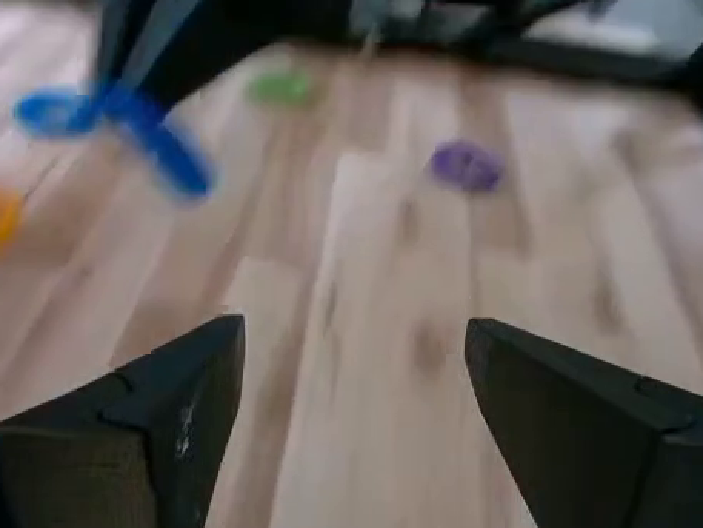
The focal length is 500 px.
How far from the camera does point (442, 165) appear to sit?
18.34 inches

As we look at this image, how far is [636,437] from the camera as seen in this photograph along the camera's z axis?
0.212ft

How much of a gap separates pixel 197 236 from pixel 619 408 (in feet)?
1.064

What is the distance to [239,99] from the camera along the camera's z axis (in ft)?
1.590

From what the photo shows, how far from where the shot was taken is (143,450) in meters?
0.061

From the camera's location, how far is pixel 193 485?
80mm

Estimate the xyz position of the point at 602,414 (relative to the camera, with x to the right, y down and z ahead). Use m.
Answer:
(0.034, 0.020, 0.070)

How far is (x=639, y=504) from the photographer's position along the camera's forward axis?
0.212 ft

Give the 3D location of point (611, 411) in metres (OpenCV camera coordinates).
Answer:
(0.034, 0.019, 0.069)

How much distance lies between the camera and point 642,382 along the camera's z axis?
0.246ft

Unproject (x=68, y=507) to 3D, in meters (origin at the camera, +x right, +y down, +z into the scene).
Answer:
(-0.028, 0.024, 0.046)

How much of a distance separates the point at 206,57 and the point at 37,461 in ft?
0.641

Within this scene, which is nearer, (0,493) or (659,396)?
(0,493)

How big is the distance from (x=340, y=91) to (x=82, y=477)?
1.713 feet

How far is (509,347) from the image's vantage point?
0.308ft

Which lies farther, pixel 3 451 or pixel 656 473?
pixel 656 473

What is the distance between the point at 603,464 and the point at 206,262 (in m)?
0.301

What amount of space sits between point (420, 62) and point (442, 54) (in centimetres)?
2.6

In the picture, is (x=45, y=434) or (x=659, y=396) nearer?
(x=45, y=434)

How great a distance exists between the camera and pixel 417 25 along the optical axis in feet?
1.912

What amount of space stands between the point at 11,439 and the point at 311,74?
552 mm
